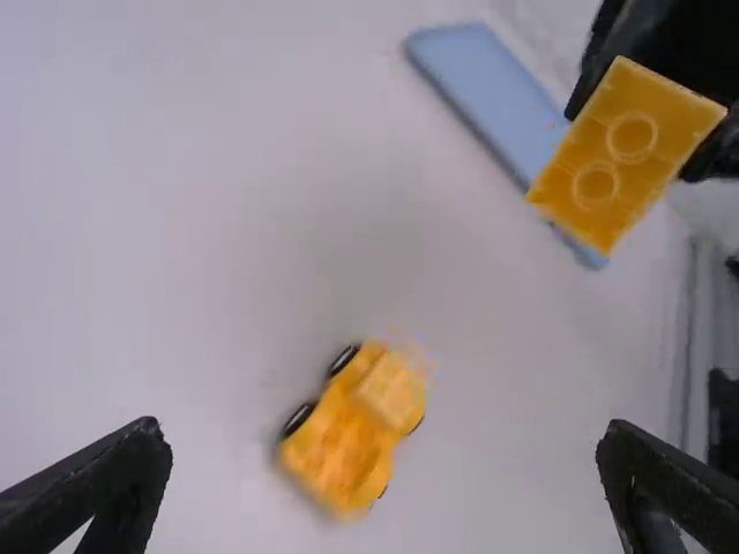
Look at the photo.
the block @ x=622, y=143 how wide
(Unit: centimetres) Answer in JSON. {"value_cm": 3.0}
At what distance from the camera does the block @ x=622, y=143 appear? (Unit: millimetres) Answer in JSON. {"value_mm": 121}
